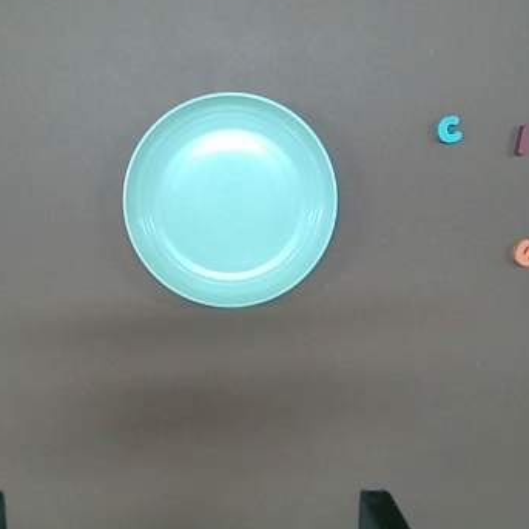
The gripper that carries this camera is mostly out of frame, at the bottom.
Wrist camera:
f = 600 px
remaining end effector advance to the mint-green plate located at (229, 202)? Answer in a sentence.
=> Along where the gripper points, the separation between its tips and the mint-green plate located at (229, 202) is 16.4 in.
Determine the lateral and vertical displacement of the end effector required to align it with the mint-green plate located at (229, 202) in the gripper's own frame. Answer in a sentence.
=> To line the gripper up with the mint-green plate located at (229, 202) in its own frame, it should move 0.6 in right and 3.9 in up.
